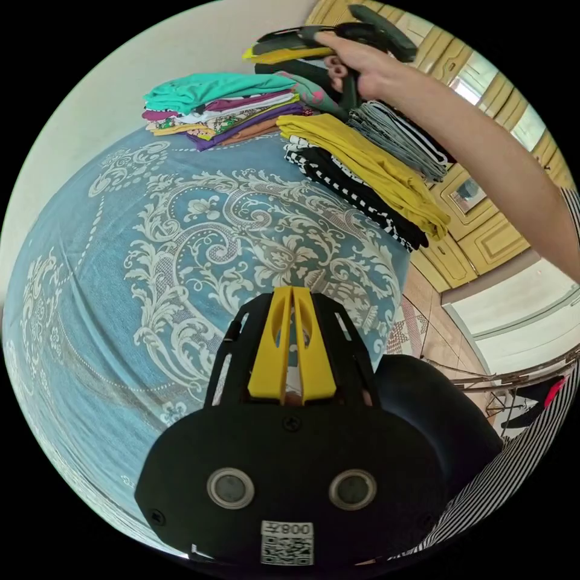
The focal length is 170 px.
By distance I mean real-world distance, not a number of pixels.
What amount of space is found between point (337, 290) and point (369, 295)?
0.077 meters

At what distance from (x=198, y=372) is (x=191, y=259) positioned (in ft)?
0.651

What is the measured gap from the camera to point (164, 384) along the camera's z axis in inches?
7.98

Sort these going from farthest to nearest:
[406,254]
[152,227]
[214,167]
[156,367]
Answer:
[406,254] → [214,167] → [152,227] → [156,367]

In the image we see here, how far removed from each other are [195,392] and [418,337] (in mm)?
1918

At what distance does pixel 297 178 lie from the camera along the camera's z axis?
0.424 m

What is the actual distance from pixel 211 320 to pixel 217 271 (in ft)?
0.289

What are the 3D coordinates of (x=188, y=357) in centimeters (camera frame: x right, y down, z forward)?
(-16.3, 9.7, 22.8)

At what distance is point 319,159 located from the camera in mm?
381

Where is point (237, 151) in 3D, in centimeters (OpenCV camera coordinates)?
(-18.0, -46.4, 41.5)

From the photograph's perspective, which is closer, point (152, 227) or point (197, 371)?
point (197, 371)

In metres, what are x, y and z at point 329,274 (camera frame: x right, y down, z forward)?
(0.074, -0.043, 0.335)

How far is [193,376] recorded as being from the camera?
8.67 inches

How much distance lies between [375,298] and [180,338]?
38.0 centimetres

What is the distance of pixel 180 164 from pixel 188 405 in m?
0.613

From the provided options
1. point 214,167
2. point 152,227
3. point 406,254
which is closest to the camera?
point 152,227

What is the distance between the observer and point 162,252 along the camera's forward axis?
26.8 centimetres

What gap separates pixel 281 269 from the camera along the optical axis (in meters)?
0.316

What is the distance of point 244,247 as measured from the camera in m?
0.314

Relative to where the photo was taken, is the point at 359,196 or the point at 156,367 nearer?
the point at 156,367

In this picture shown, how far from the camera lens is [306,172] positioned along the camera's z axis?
0.422 m

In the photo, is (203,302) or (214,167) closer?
(203,302)

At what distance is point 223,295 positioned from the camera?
0.902ft
